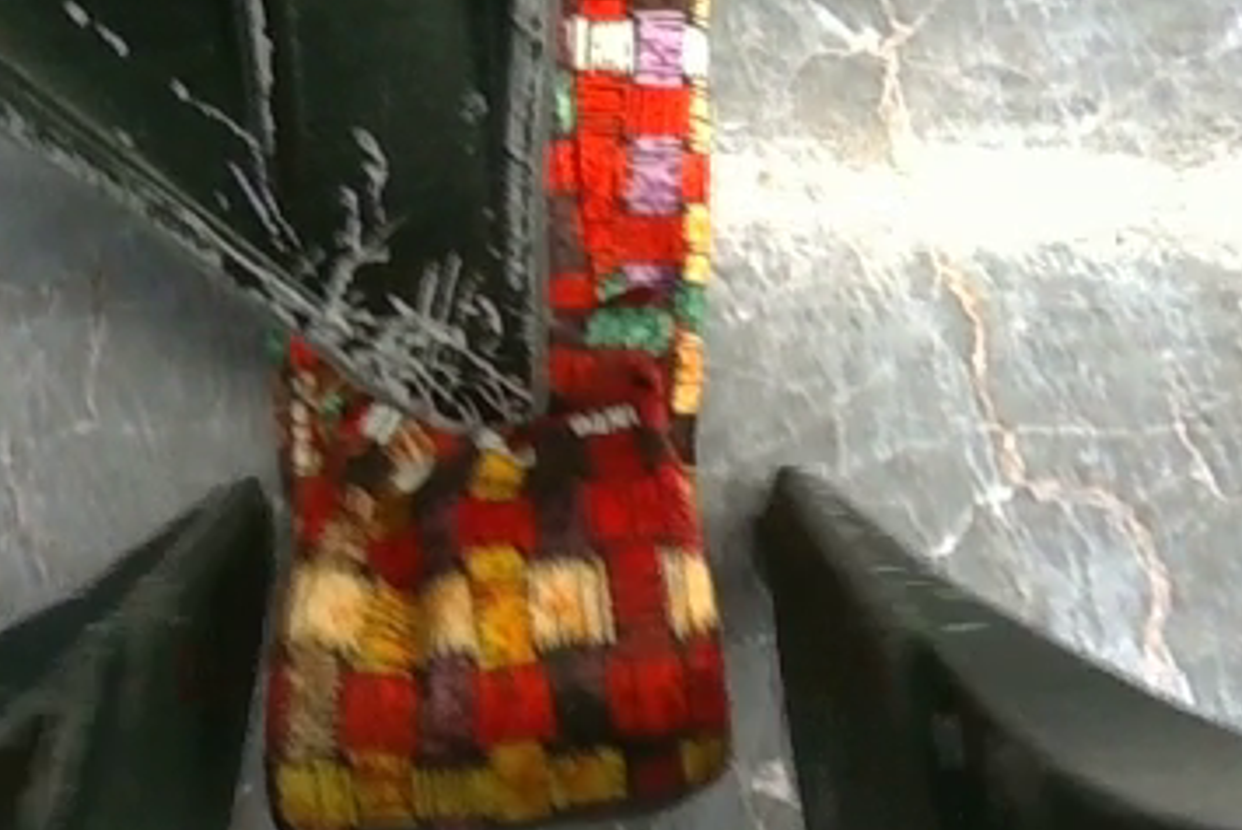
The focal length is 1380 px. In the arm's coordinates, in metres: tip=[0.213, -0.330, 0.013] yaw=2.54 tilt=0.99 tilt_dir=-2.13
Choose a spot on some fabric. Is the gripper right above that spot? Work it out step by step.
Fabric: at (495, 625)
Going straight down, the gripper lands at: (519, 513)
Error right in the image ≈ 0.002 m
Error up in the image ≈ -0.008 m
Image right, in the arm's axes = (cos(yaw), sin(yaw)) = (cos(2.54), sin(2.54)) = (-0.824, 0.566)
Image up, in the arm's axes = (-sin(yaw), cos(yaw)) = (-0.566, -0.824)
Move = error right · image right + error up · image up = 0.002 · (-0.824, 0.566) + (-0.008) · (-0.566, -0.824) = (0.003, 0.008) m
New position = tip + move = (0.213, -0.330) + (0.003, 0.008) = (0.216, -0.322) m
Distance to move = √(0.003² + 0.008²) = 0.009 m
Lined up (within 0.02 m)? 0.009 < 0.02, so yes
